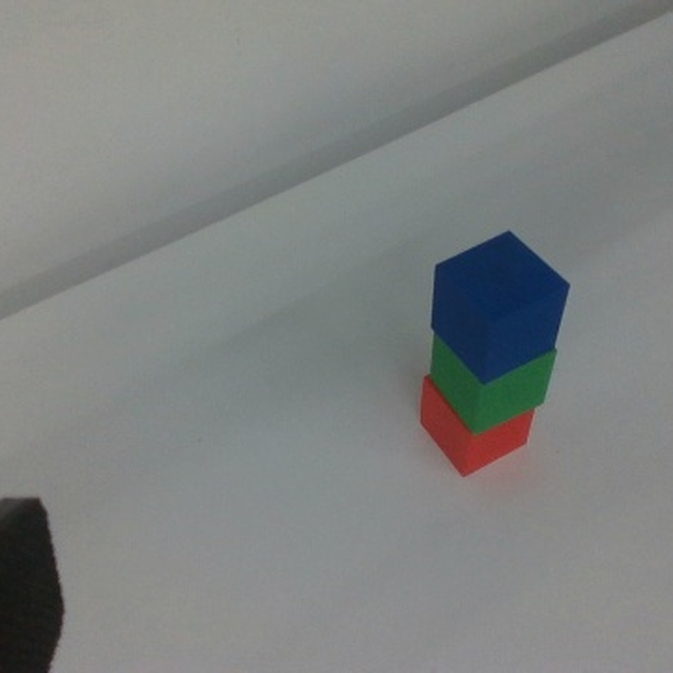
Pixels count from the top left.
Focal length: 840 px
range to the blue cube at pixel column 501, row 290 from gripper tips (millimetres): 314
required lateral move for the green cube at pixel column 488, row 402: right
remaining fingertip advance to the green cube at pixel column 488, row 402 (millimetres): 317
